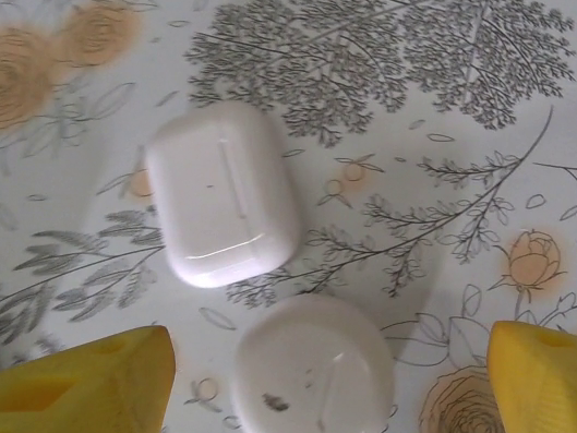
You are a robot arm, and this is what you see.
the charging case located at (221,195)_width: 44 mm.
more distant of the charging case located at (221,195) / the table located at (465,88): The table.
the round white disc located at (314,371) depth value: 120 mm.
Euclidean the table located at (465,88)–the charging case located at (221,195): 95 mm.
